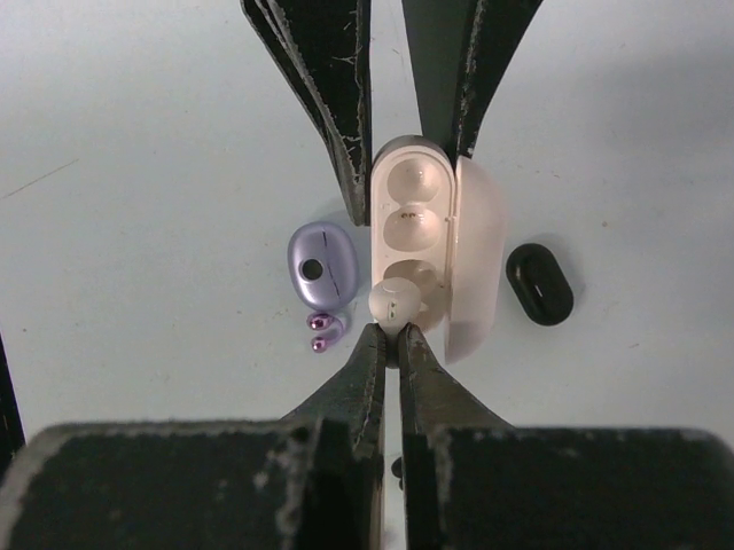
Please estimate how far the white earbud at (393, 297) lies from the white charging case at (437, 205). Give it in m. A rough figure will do. Tell me briefly.
Looks like 0.03 metres.
Give the depth of the white charging case relative to the camera. Give it in m. A rough figure will do. Tell me briefly.
0.14 metres from the camera.
i wonder if the white earbud is wider than 0.03 metres
(Y/N)
N
